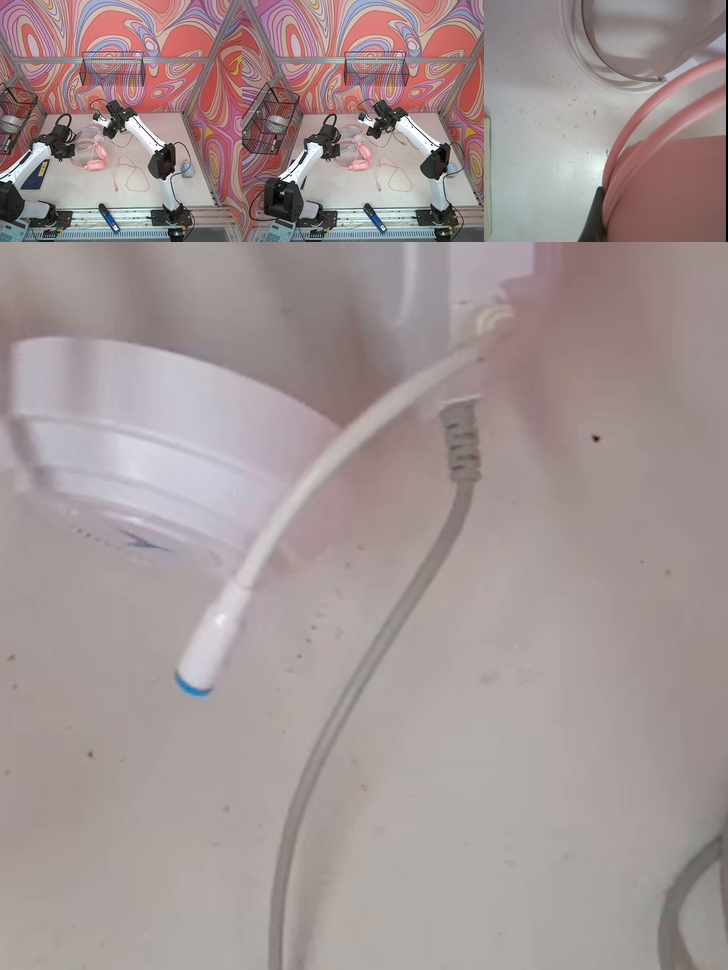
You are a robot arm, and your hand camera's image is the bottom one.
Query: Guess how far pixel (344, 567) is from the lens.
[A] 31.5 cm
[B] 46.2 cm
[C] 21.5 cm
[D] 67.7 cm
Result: [A] 31.5 cm
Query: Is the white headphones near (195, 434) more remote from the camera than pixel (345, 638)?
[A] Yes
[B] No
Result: [B] No
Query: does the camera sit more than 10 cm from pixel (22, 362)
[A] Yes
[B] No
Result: [A] Yes
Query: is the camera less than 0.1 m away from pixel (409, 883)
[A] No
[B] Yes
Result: [A] No
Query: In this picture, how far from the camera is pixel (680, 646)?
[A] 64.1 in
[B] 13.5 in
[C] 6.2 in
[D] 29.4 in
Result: [B] 13.5 in
